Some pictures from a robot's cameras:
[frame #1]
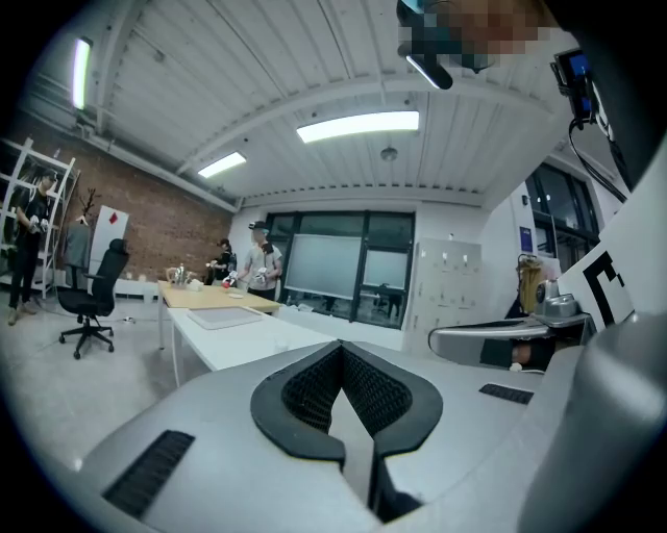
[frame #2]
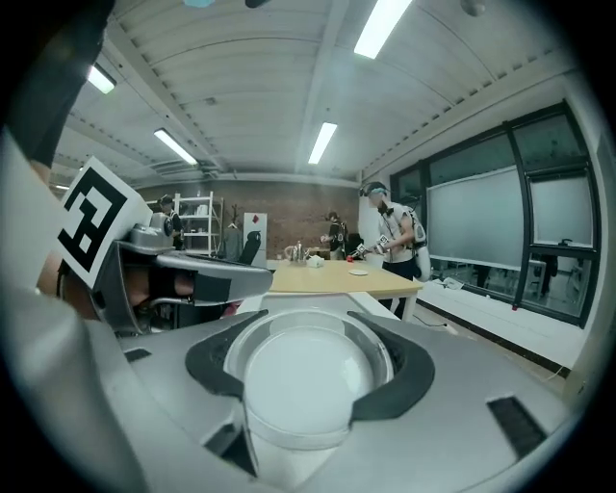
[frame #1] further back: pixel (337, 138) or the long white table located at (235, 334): pixel (337, 138)
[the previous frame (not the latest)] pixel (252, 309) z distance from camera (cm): 105
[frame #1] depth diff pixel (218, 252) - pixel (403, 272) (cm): 87
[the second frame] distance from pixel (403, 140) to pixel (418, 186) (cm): 91
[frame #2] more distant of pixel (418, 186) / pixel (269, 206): pixel (269, 206)
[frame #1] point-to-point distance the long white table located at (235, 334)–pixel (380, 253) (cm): 267
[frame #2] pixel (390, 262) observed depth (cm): 129
